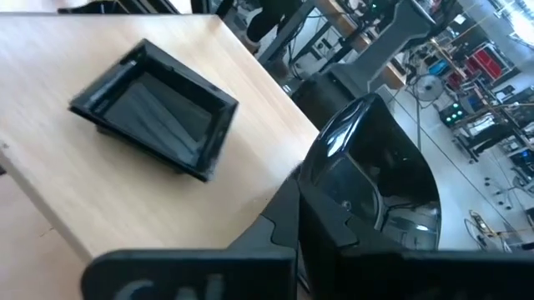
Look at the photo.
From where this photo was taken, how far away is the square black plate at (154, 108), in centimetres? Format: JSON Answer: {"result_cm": 14.2}
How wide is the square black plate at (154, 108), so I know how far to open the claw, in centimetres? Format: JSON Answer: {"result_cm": 6.4}
